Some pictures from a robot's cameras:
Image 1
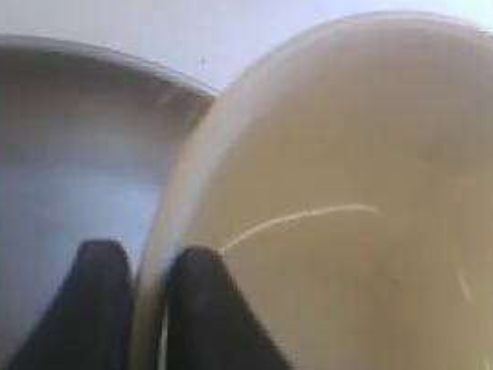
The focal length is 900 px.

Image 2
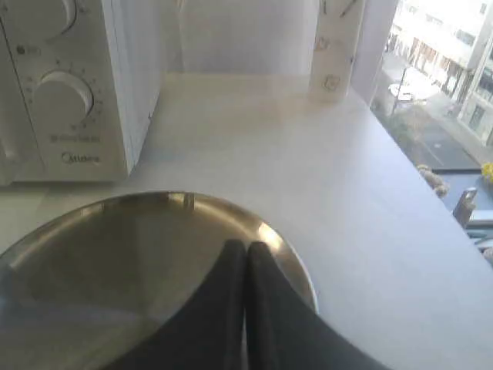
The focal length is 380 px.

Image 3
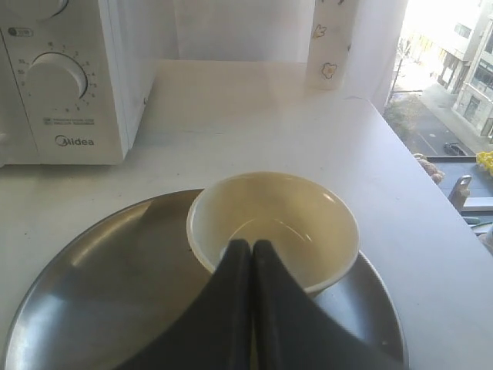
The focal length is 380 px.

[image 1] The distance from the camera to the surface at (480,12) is 32.2 cm.
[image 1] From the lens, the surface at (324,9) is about 27.5 cm away.
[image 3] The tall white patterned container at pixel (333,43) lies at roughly 56.2 cm from the camera.
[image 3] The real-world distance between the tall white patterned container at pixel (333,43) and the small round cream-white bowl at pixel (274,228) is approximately 35.4 cm.
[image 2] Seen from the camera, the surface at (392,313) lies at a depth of 28.0 cm.
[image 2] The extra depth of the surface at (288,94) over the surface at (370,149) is 15.0 cm.
